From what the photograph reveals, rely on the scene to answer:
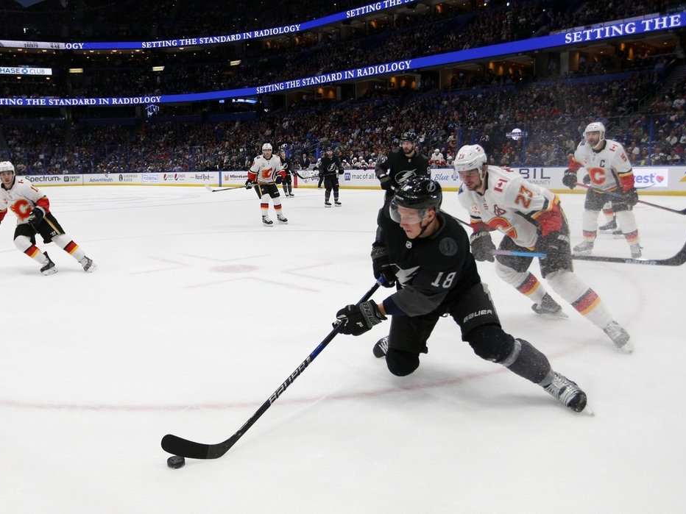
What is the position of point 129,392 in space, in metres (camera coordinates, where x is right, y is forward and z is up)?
(-1.03, 2.90, -0.65)

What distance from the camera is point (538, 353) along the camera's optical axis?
2651mm

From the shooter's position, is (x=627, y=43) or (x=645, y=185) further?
(x=627, y=43)

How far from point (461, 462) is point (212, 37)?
37981 mm

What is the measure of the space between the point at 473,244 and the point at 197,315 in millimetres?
1976

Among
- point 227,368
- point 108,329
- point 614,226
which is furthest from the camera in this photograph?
point 614,226

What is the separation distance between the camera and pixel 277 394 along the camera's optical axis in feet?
8.07

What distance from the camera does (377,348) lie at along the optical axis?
10.9ft

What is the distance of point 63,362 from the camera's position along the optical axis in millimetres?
3333

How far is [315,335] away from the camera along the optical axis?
12.5 ft

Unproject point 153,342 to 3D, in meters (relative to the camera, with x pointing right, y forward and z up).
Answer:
(-1.16, 3.71, -0.52)

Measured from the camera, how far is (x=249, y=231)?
9100 millimetres

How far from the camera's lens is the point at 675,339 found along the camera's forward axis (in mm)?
3601

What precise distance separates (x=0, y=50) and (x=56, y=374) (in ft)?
141

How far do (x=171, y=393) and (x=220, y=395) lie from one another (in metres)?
0.24

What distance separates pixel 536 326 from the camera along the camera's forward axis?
3.97 m

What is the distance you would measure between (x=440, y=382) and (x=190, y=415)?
1193mm

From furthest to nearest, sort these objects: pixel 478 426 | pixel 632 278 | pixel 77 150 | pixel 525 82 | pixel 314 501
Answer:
pixel 77 150, pixel 525 82, pixel 632 278, pixel 478 426, pixel 314 501

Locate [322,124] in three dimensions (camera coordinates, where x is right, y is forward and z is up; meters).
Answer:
(-1.01, 29.05, 6.32)

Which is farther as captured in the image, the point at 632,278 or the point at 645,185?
the point at 645,185

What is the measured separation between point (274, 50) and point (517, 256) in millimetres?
36078

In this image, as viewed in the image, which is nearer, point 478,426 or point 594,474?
point 594,474

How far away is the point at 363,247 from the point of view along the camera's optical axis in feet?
24.2
